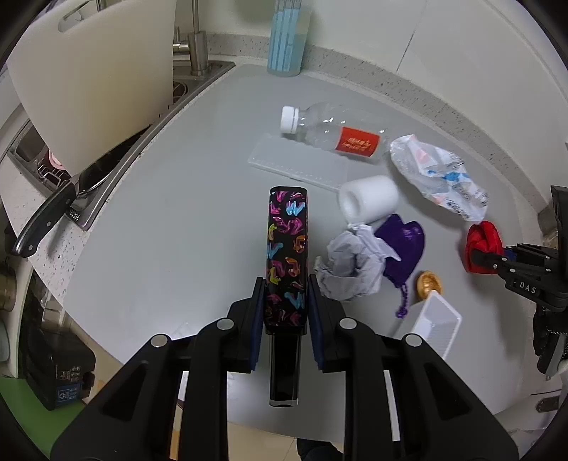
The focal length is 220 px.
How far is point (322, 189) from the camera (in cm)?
22.6
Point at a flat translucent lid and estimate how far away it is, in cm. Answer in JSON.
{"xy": [298, 163], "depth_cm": 22.7}
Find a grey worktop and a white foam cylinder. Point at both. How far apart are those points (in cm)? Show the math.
Grey worktop: at (160, 231), depth ≈ 18.7 cm
White foam cylinder: at (369, 199), depth ≈ 18.1 cm
Difference across the image ≈ 19.7 cm
Depth difference = 18.7 − 18.1 = 0.6 cm
Total distance = √(difference across the image² + depth difference²) = √(19.7² + 0.6²) = 19.7 cm
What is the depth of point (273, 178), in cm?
22.5
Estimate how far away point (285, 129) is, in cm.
22.5
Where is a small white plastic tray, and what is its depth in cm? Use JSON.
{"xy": [438, 323], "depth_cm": 16.8}
